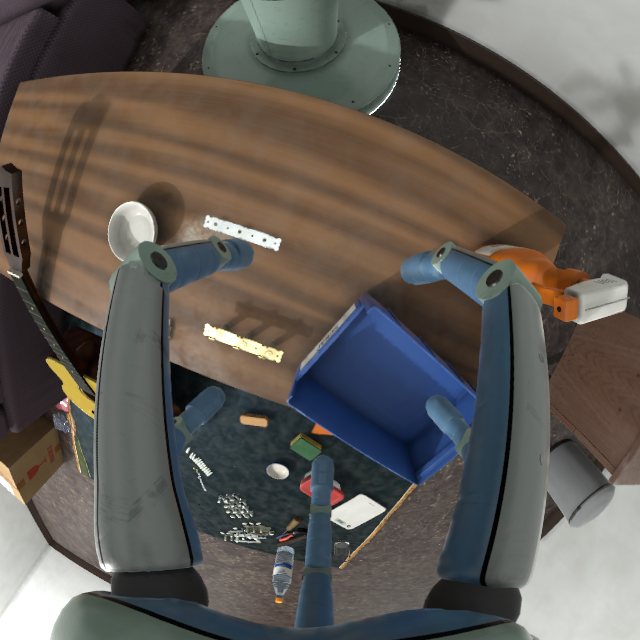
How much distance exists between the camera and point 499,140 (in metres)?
0.704

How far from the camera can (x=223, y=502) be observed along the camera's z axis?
44.90 inches

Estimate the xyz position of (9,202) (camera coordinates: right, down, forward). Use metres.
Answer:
(-0.486, -0.184, 0.270)

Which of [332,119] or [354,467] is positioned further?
[354,467]

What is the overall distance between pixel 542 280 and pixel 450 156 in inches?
8.00

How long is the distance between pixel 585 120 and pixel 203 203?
1162mm

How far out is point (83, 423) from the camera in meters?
1.065

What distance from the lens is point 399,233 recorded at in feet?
1.199

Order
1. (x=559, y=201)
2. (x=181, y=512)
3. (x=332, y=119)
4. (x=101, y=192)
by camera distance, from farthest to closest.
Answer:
(x=559, y=201), (x=101, y=192), (x=332, y=119), (x=181, y=512)

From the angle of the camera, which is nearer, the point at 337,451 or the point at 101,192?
the point at 101,192

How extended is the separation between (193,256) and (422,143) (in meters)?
0.361

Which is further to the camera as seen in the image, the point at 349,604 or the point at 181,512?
the point at 349,604

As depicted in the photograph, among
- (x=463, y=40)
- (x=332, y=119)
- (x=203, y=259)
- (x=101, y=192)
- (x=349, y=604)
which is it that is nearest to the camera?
(x=203, y=259)

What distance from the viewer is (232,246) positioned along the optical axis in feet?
0.421

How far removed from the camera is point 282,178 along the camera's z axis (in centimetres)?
35.0

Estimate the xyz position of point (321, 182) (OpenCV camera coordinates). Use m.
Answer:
(0.002, -0.170, 0.351)

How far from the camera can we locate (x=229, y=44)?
1.431ft

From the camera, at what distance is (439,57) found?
63.4 centimetres

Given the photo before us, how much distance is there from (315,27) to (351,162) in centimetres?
28.9

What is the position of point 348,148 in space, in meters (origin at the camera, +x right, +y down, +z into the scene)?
(0.035, -0.214, 0.336)

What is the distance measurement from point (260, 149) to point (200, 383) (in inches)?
32.42

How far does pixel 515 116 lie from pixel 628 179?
0.597 m

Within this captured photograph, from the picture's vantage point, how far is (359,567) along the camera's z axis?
129.6 centimetres
